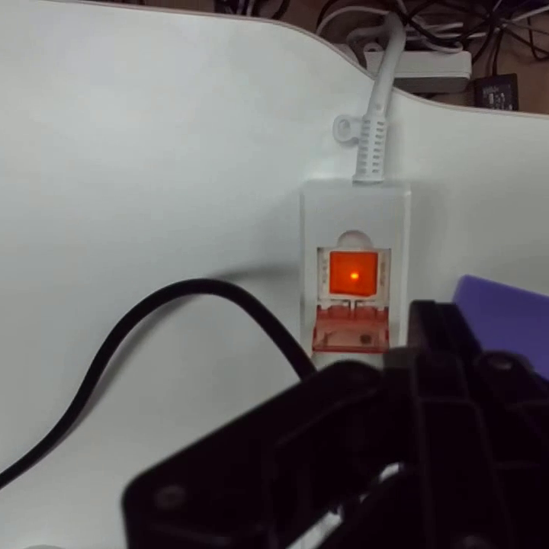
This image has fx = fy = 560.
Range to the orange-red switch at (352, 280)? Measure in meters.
0.251
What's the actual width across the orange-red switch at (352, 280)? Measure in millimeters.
21
